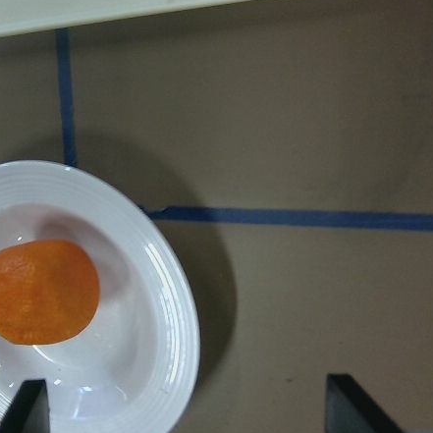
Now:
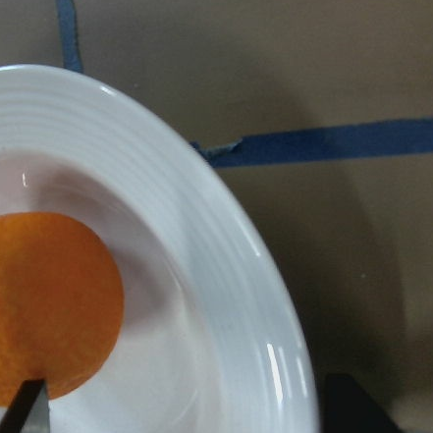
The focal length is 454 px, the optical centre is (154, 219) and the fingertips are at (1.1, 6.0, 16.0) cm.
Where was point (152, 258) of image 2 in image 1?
[116, 264]
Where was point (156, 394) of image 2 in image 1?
[112, 340]
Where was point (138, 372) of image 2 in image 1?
[102, 328]
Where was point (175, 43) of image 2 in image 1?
[131, 155]
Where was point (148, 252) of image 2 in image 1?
[113, 261]
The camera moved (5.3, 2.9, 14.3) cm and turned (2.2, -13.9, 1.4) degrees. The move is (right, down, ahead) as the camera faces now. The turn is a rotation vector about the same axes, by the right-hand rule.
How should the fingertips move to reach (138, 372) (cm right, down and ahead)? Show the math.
Same point in image 1: (102, 328)
Lens distortion: small
With the camera's turn undone = (102, 328) rotated by (-2.2, 13.9, -1.4) degrees = (216, 347)
Shift in x = 216 - 138 = 78 px
Pixels from centre = 216 - 154 = 62 px
Depth = (focal length * move right - pixels from centre * move ahead) / shift = (454 * 5.3 - 62 * 14.3) / 78 = (2406.2 - 886.6) / 78 = 1519.6 / 78 = 19.5 cm
Right of the camera = (x - centre x) * depth / focal length = (138 - 154) * 19.5 / 454 = -0.7 cm
Down from the camera = (y - centre y) * depth / focal length = (372 - 219) * 19.5 / 454 = 6.6 cm
Offset = (right, down, depth) - fingertips = (-0.7, 6.6, 19.5) - (1.1, 6.0, 16.0) = (-1.8, 0.6, 3.5) cm
Between the fingers? no
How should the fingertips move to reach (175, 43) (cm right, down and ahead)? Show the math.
Same point in image 1: (131, 155)
Lens distortion: small
With the camera's turn undone = (131, 155) rotated by (-2.2, 13.9, -1.4) degrees = (241, 171)
Shift in y = 171 - 43 = 128 px
Pixels from centre = 171 - 219 = -48 px
Depth = (focal length * move down - pixels from centre * move ahead) / shift = (454 * 2.9 - (-48) * 14.3) / 128 = (1316.6 - (-686.4)) / 128 = 2003 / 128 = 15.6 cm
Right of the camera = (x - centre x) * depth / focal length = (175 - 154) * 15.6 / 454 = 0.7 cm
Down from the camera = (y - centre y) * depth / focal length = (43 - 219) * 15.6 / 454 = -6.0 cm
Offset = (right, down, depth) - fingertips = (0.7, -6.0, 15.6) - (1.1, 6.0, 16.0) = (-0.4, -12.0, -0.4) cm
Between the fingers? no
